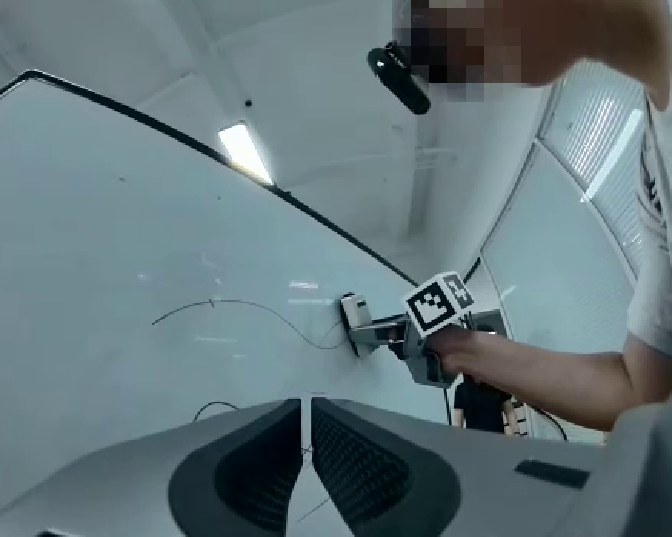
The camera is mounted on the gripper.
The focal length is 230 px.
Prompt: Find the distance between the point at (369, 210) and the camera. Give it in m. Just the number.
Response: 2.87

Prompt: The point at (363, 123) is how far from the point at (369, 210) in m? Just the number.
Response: 1.10

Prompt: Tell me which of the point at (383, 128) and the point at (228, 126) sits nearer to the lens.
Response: point at (228, 126)

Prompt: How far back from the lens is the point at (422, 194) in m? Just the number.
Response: 2.75

